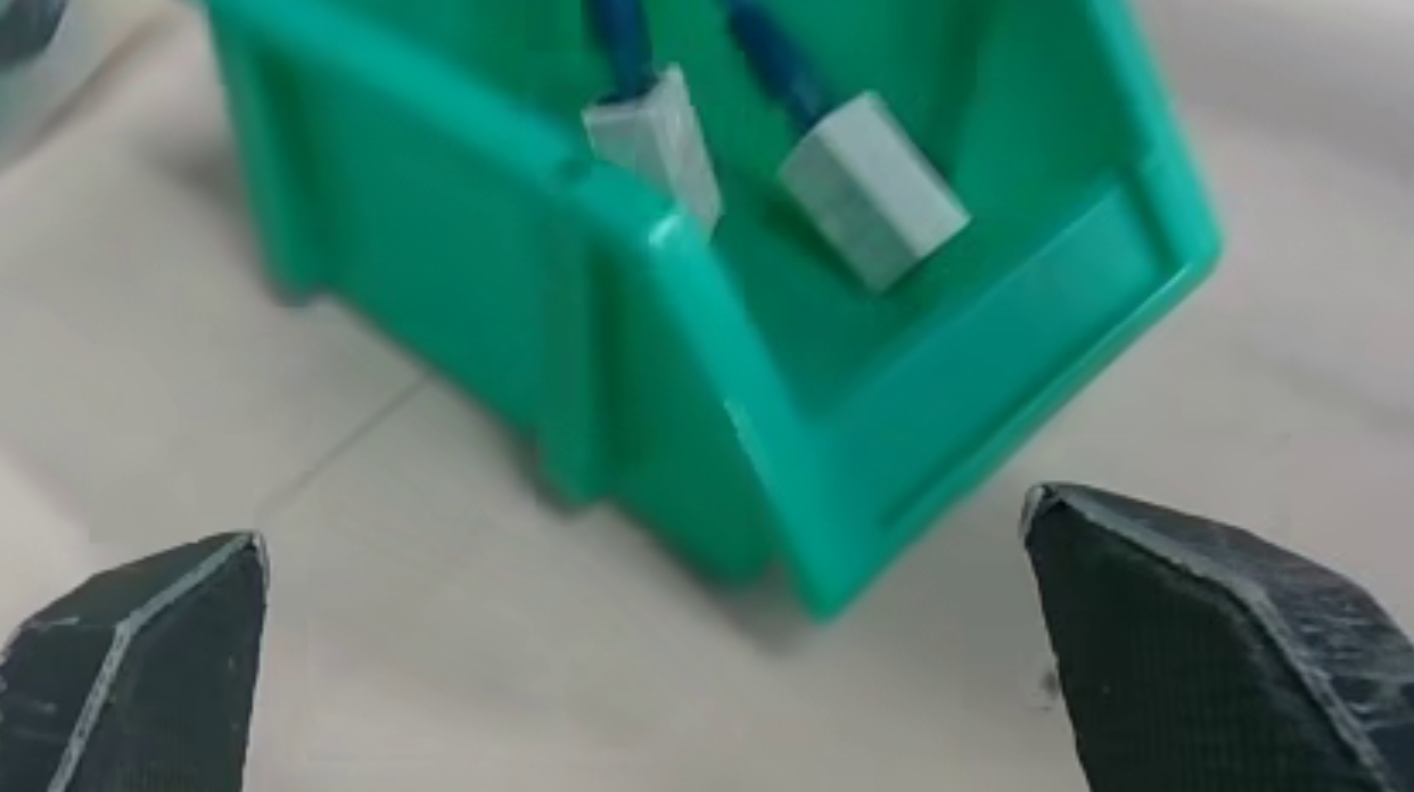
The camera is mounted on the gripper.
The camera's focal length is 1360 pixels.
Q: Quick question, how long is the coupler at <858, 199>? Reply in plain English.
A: Roughly 33 mm at its longest.
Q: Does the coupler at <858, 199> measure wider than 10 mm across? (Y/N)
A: Y.
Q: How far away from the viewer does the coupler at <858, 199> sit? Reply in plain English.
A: I'd say 262 mm.
